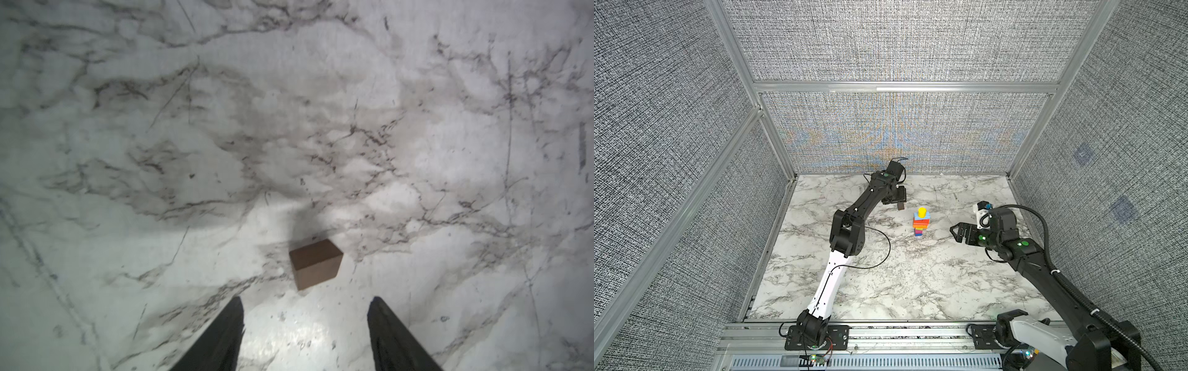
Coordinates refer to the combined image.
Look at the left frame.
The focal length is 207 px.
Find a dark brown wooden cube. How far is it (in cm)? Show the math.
Position in the image: (316, 263)
Edge pixels: (293, 271), (343, 255)
Apparent size = √((343 − 293)² + (271 − 255)²) = 52 px
Real size ≈ 3.2 cm
Depth = focal length × real size / apparent size = 207 × 3.2 / 52 = 12.7 cm
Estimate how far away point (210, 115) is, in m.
0.122
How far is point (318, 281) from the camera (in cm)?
13.5
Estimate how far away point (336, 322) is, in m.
0.152
